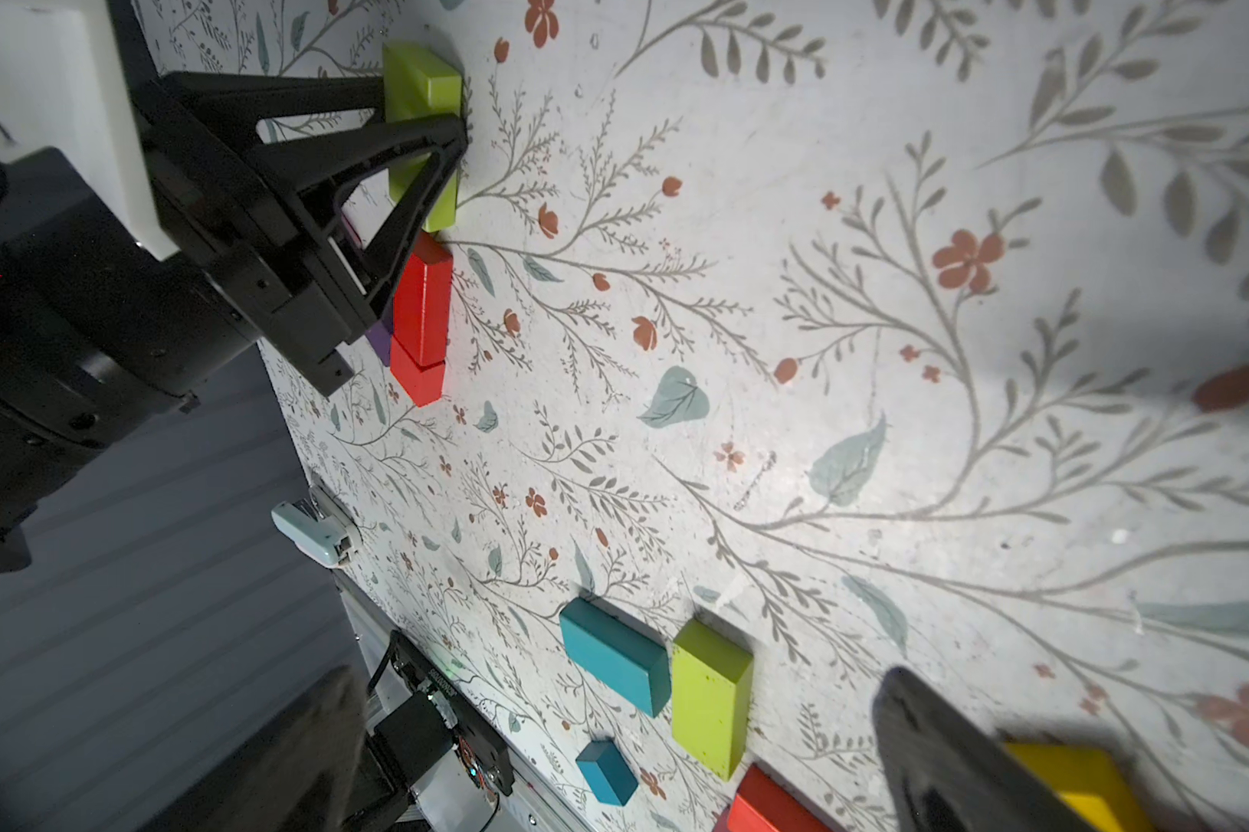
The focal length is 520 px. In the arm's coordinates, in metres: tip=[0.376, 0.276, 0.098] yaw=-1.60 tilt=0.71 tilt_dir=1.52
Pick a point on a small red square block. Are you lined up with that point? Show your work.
Small red square block: pixel (420, 379)
Spot straight below the gripper: (821, 478)
Offset right in the image ≈ -0.212 m
Offset up in the image ≈ -0.026 m (as if seen from straight overhead; perspective puts the point's pixel above the landing spot)
Image right, in the arm's axes = (cos(yaw), sin(yaw)) = (cos(-1.60), sin(-1.60)) = (-0.029, -1.000)
Image up, in the arm's axes = (-sin(yaw), cos(yaw)) = (1.000, -0.029)
Move = offset right × image right + offset up × image up = -0.212 × (-0.029, -1.000) + (-0.026) × (1.000, -0.029) = (-0.020, 0.213) m
Goal = tip + move = (0.376, 0.276) + (-0.020, 0.213) = (0.356, 0.489) m
Length of the move = √((-0.020)² + 0.213²) = 0.214 m
Lined up (within 0.02 m)? 0.214 ≥ 0.02, so no
